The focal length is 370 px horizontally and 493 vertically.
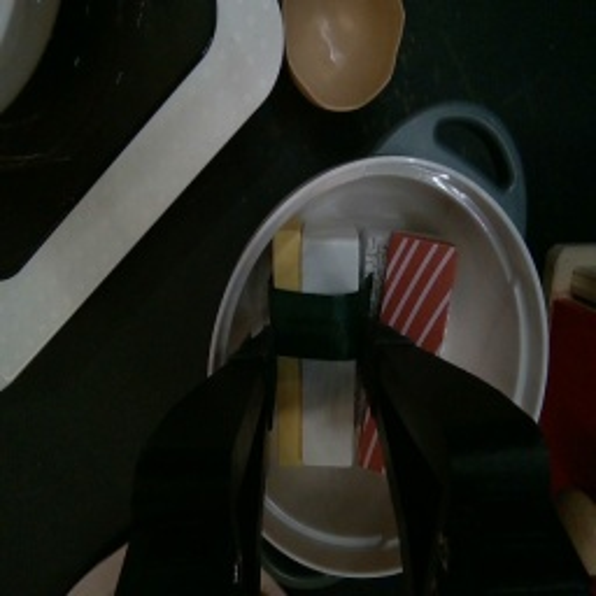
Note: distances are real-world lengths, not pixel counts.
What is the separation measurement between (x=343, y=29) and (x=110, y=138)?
104 millimetres

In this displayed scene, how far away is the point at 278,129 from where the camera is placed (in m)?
0.168

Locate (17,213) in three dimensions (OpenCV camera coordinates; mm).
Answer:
(-115, -25, 147)

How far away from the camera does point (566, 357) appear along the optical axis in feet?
0.556

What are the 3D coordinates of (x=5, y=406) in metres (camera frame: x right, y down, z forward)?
(-0.145, 0.041, 0.179)

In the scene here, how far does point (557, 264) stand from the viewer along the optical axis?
180mm

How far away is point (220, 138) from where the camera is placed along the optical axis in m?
0.144

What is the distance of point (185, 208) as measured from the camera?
0.560 feet

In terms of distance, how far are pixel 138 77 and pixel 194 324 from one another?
0.084 metres

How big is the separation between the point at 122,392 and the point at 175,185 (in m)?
0.088

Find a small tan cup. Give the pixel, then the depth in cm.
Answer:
(345, 47), 15.9 cm

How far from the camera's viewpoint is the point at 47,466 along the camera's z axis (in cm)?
18.5

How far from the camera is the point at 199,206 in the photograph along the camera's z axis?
171mm

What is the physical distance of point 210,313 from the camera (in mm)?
178

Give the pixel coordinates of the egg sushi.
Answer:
(303, 373)

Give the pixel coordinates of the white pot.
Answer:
[520, 280]

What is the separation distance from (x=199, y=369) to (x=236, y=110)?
0.307 ft
